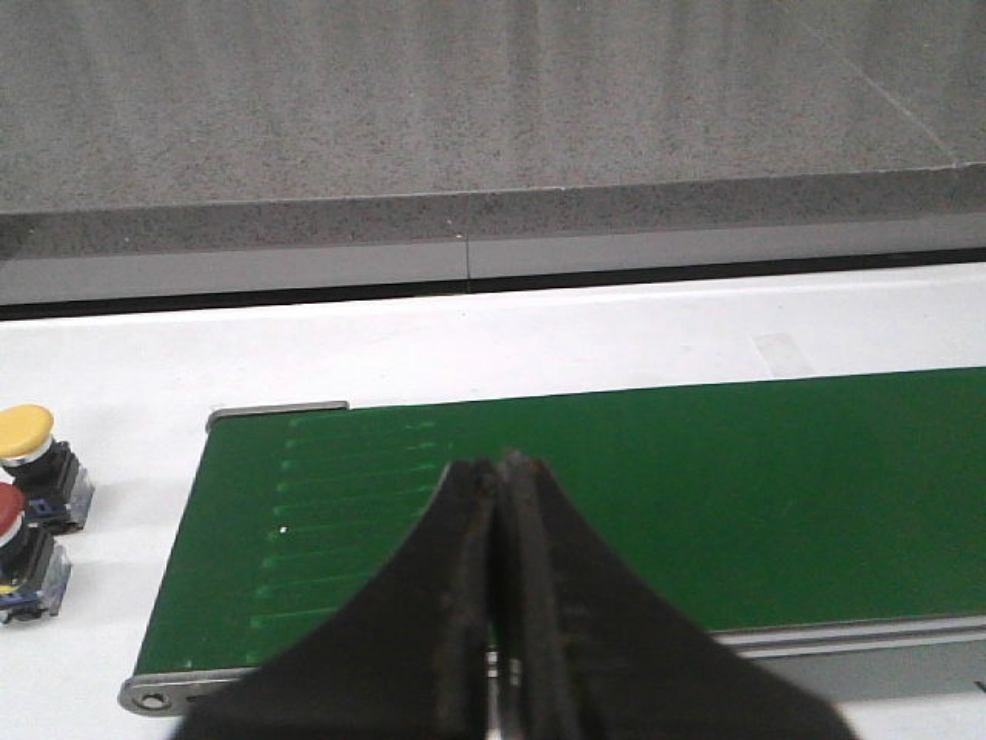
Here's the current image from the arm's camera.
Would a small leftward step of the gripper, as seen by the wrist camera, shrink its side-to-side gap to the red button at column 11, row 500? yes
If a hook dragged the red button at column 11, row 500 horizontally until it lined up with the picture's centre, would it move left or right? right
